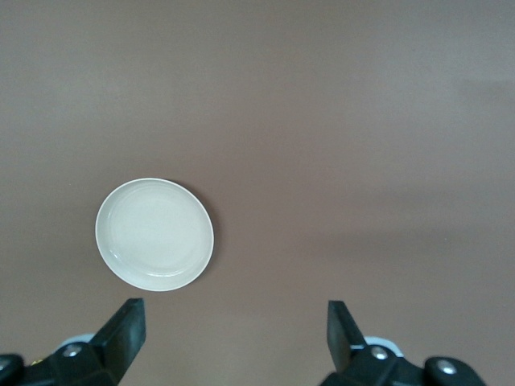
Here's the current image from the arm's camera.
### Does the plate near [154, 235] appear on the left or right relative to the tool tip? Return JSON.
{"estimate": "left"}

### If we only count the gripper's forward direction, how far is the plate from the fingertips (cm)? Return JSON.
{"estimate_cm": 37.1}

